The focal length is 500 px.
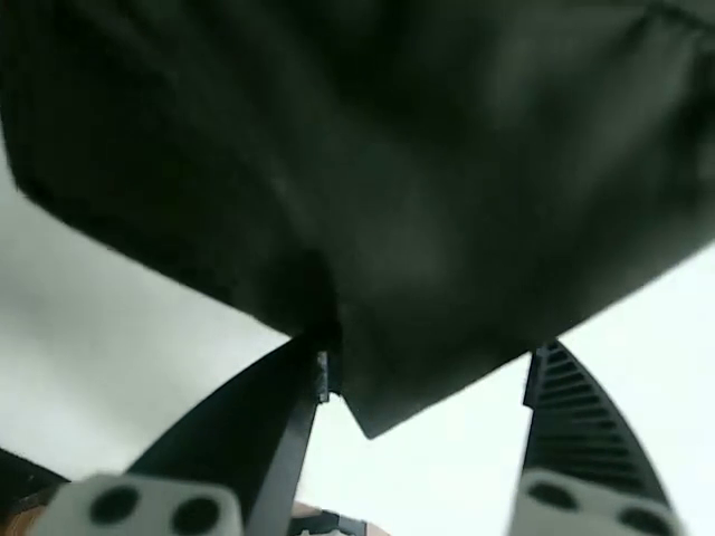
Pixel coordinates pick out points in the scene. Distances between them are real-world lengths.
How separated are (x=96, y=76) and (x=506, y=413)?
0.132 metres

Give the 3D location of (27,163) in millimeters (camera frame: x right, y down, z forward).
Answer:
(-76, -23, 111)

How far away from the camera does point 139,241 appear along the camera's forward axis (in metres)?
0.122

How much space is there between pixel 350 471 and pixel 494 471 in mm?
50

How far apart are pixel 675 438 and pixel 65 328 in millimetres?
178

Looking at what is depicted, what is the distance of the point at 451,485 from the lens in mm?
178

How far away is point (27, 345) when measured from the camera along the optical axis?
0.505 feet

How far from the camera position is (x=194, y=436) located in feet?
0.297

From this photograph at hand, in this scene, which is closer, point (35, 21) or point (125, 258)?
point (35, 21)

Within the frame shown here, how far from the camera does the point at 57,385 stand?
0.545 ft

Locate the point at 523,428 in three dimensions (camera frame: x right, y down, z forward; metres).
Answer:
(0.046, 0.048, 0.151)

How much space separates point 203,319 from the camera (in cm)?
13.7

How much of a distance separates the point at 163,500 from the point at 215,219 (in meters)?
0.063

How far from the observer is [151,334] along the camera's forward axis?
143 mm

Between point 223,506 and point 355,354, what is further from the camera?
point 355,354

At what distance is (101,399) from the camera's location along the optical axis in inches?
6.62

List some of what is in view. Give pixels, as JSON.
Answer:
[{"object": "dark cloth", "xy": [380, 245]}]

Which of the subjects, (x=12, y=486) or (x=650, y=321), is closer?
(x=650, y=321)
